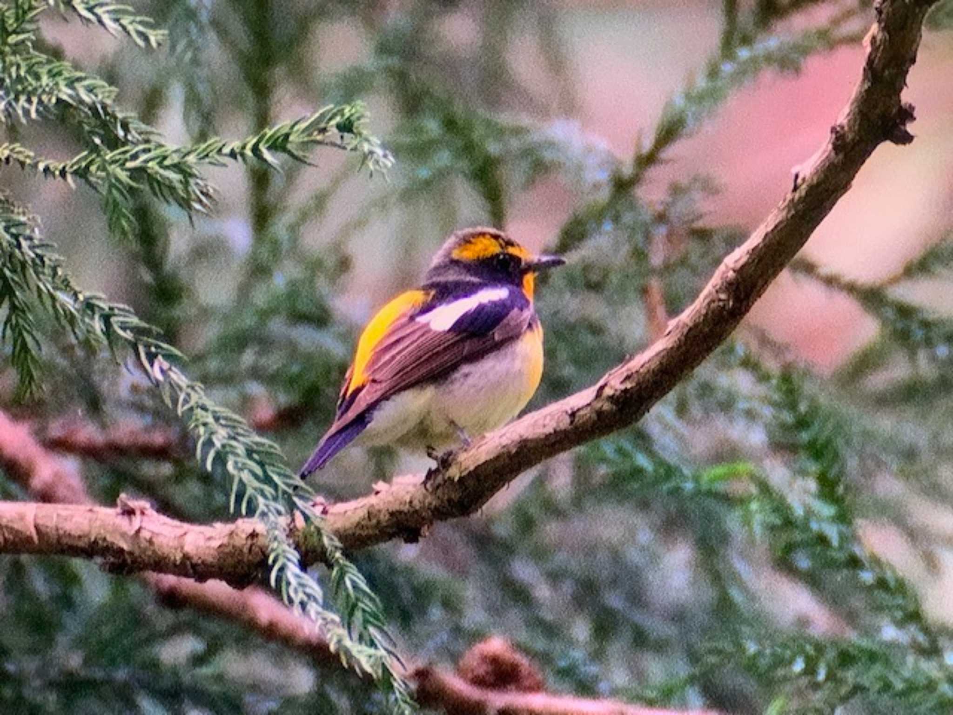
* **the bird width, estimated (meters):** 0.058
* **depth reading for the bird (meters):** 0.562
